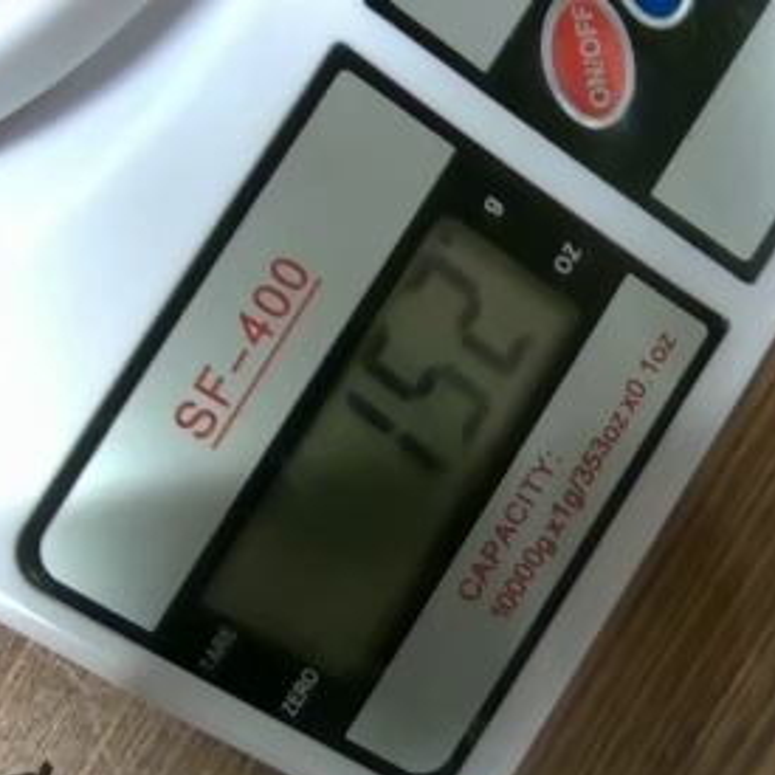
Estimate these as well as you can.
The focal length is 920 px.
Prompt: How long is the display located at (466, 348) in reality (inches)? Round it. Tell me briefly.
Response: Around 2 inches, longest side.

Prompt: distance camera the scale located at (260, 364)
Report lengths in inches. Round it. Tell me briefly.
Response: The depth is 4 inches.

